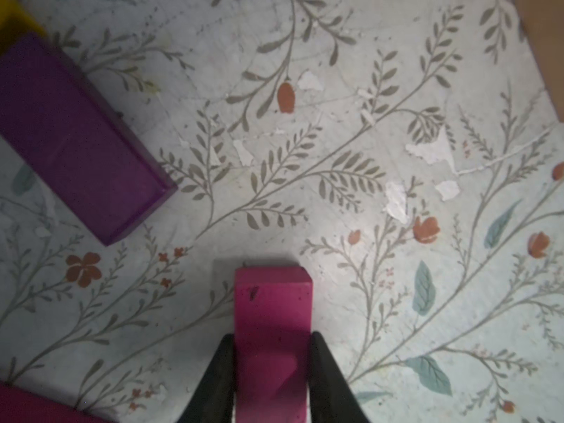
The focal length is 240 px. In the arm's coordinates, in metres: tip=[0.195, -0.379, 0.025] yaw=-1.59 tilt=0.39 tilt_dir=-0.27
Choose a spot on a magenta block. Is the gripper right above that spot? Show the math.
Magenta block: at (273, 304)
Spot straight below the gripper: (269, 344)
Offset right in the image ~ 0.000 m
Offset up in the image ~ 0.020 m
Image right, in the arm's axes = (cos(yaw), sin(yaw)) = (cos(-1.59), sin(-1.59)) = (-0.019, -1.000)
Image up, in the arm's axes = (-sin(yaw), cos(yaw)) = (1.000, -0.019)
Move = offset right * image right + offset up * image up = 0.000 * (-0.019, -1.000) + 0.020 * (1.000, -0.019) = (0.020, 0.000) m
Goal = tip + move = (0.195, -0.379) + (0.020, 0.000) = (0.215, -0.379) m
Length of the move = sqrt(0.020**2 + 0.000**2) = 0.02000 m
Lined up (within 0.02 m)? 0.02000 >= 0.02, so no
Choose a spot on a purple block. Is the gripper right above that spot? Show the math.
Purple block: at (67, 139)
Spot straight below the gripper: (269, 344)
Offset right in the image ~ -0.065 m
Offset up in the image ~ 0.073 m
Image right, in the arm's axes = (cos(yaw), sin(yaw)) = (cos(-1.59), sin(-1.59)) = (-0.019, -1.000)
Image up, in the arm's axes = (-sin(yaw), cos(yaw)) = (1.000, -0.019)
Move = offset right * image right + offset up * image up = -0.065 * (-0.019, -1.000) + 0.073 * (1.000, -0.019) = (0.074, 0.064) m
Goal = tip + move = (0.195, -0.379) + (0.074, 0.064) = (0.269, -0.315) m
Length of the move = sqrt(0.074**2 + 0.064**2) = 0.098 m
Lined up (within 0.02 m)? 0.098 >= 0.02, so no
